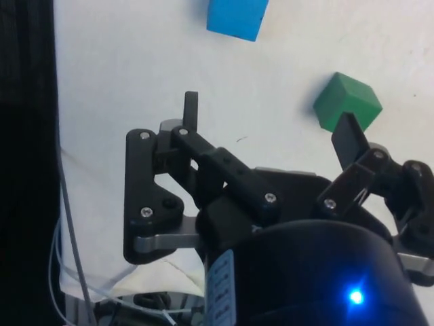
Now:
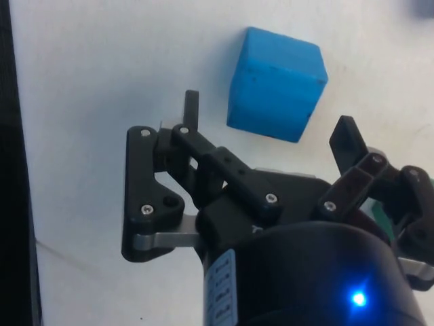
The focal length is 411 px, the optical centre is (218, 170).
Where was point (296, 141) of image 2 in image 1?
[254, 39]
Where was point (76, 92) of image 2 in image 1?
[97, 16]
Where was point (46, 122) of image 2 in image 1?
[73, 42]
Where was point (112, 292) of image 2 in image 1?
[119, 196]
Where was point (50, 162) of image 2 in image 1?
[75, 77]
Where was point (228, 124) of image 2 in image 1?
[207, 28]
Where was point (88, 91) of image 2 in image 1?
[105, 15]
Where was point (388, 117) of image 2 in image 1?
[319, 29]
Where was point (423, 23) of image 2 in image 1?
out of view
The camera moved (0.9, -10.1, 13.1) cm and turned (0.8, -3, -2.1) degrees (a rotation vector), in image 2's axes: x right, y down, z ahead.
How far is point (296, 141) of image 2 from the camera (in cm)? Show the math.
Same point in image 1: (254, 39)
Lens distortion: small
Without the rotation = (254, 39) rotated by (-0.8, 3, 2.1) degrees = (280, 46)
Shift in y = 46 - 141 = -95 px
Pixels from centre = 46 - 170 = -124 px
Depth = (focal length * move down - pixels from centre * move ahead) / shift = (411 * (-10.1) - (-124) * 13.1) / (-95) = (-4151.1 - (-1624.4)) / (-95) = -2526.7 / (-95) = 26.6 cm
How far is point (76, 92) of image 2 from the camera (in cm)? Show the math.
Same point in image 1: (97, 16)
Lens distortion: small
Without the rotation = (97, 16) rotated by (-0.8, 3, 2.1) degrees = (126, 21)
Shift in y = 21 - 92 = -71 px
Pixels from centre = 21 - 170 = -149 px
Depth = (focal length * move down - pixels from centre * move ahead) / shift = (411 * (-10.1) - (-149) * 13.1) / (-71) = (-4151.1 - (-1951.9)) / (-71) = -2199.2 / (-71) = 31.0 cm
